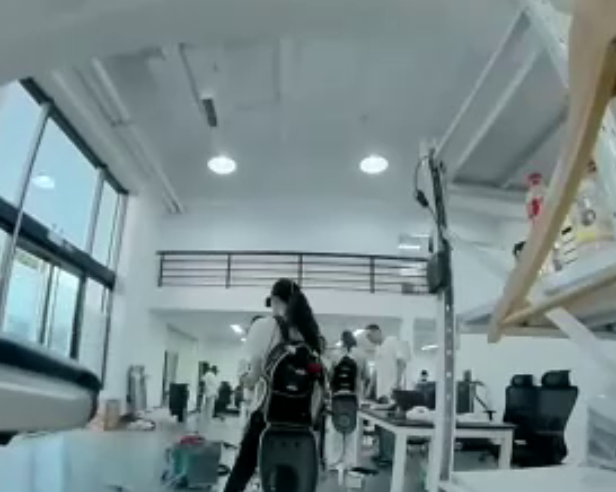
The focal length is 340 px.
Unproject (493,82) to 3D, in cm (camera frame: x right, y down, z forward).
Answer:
(40.9, -36.9, 73.7)

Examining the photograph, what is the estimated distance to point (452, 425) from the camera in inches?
31.16

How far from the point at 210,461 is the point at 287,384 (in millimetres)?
1565

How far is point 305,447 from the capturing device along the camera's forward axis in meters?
1.497

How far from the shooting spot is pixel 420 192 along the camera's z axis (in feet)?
3.271

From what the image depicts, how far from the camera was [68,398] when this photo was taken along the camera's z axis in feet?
0.553

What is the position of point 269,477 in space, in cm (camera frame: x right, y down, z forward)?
(-14.9, 109.6, 139.0)

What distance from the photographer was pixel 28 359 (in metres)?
0.182

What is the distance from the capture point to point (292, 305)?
1795 mm

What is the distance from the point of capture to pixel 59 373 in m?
0.191

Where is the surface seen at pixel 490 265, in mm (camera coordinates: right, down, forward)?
(391, 28, 724)

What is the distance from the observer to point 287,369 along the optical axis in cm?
160.2

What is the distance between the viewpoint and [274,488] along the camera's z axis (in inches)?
53.83

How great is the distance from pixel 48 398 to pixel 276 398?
1.541 meters
